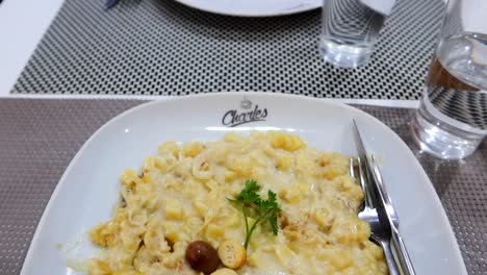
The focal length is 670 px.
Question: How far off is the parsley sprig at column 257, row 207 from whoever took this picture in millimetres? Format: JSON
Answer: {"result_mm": 409}

